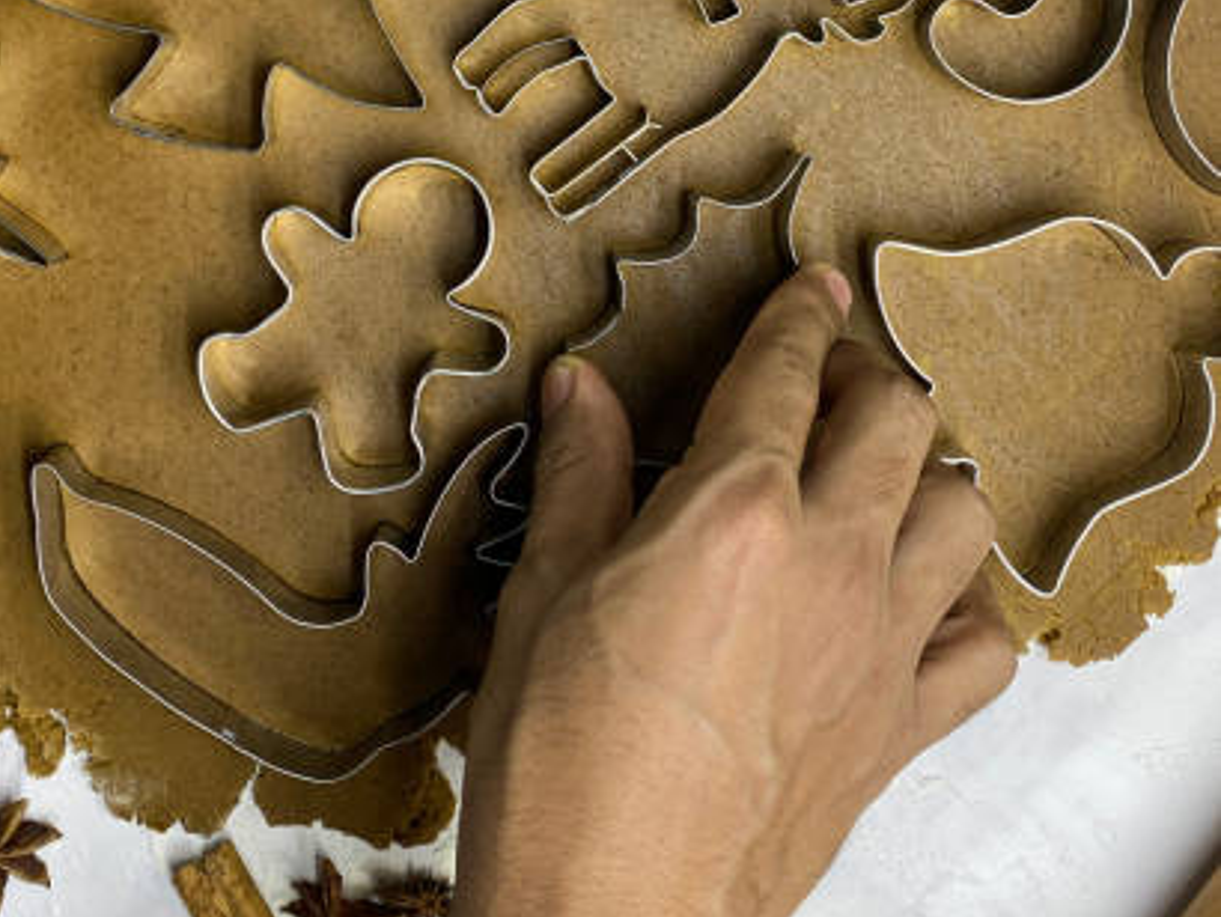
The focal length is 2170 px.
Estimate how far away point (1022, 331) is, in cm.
49.3
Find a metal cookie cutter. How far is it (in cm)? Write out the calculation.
Position in the image: (251, 582)
Opposite edges: (43, 570), (472, 677)
Size in the image = sqrt((472 - 43)^2 + (677 - 570)^2) = 442 px
True size ≈ 9.4 cm
Distance from the camera = focal length * true size / size in the image = 2170 * 9.4 / 442 = 46.1 cm
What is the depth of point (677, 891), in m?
0.41
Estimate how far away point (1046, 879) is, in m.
0.51
